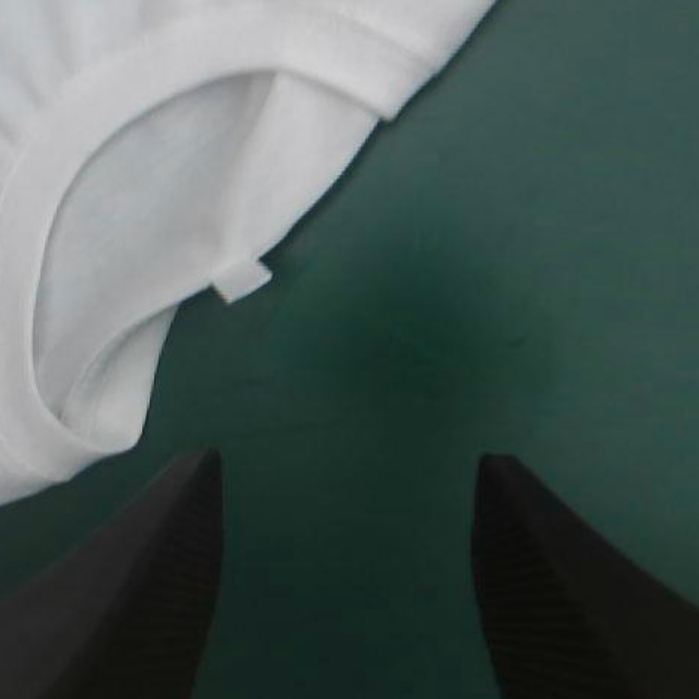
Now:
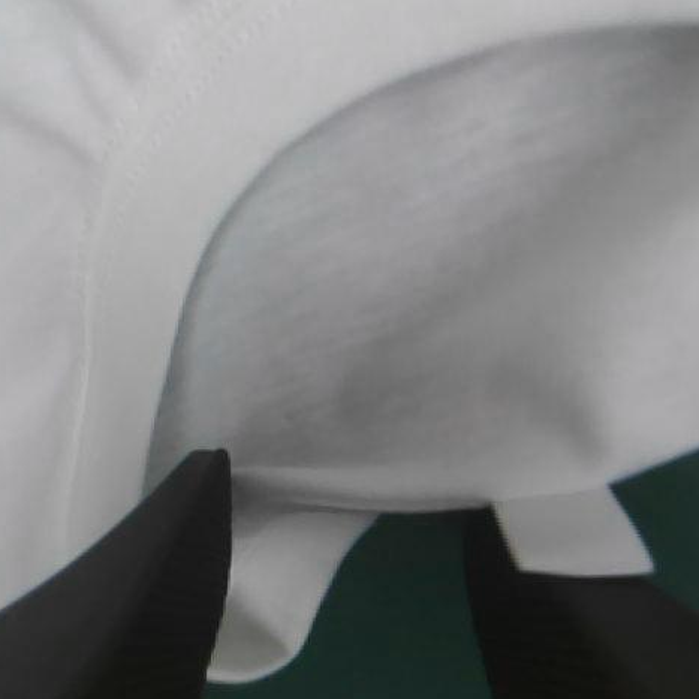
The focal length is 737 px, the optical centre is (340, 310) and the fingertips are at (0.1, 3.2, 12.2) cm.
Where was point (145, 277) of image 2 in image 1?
[21, 237]
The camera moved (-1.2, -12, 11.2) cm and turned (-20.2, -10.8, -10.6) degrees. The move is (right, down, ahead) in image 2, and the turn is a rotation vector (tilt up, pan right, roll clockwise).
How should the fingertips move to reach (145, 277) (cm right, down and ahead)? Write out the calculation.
Match in image 1: (21, 237)
Lens distortion: small
Corrected for the turn = (21, 237) rotated by (20.2, 10.8, 10.6) degrees = (194, -83)
Parallax in y = -83 - 277 = -360 px
Pixels from centre = -83 - 310 = -393 px
Depth = (focal length * move down - pixels from centre * move ahead) / parallax = (737 * (-12) - (-393) * 11.2) / (-360) = (-8844 - (-4401.6)) / (-360) = -4442.4 / (-360) = 12.3 cm
Right of the camera = (x - centre x) * depth / focal length = (145 - 340) * 12.3 / 737 = -3.3 cm
Down from the camera = (y - centre y) * depth / focal length = (277 - 310) * 12.3 / 737 = -0.6 cm
From the fingertips = (right, down, depth) - fingertips = (-3.3, -0.6, 12.3) - (0.1, 3.2, 12.2) = (-3.4, -3.8, 0.1) cm
If I closed now, would that point be between the fingertips? no
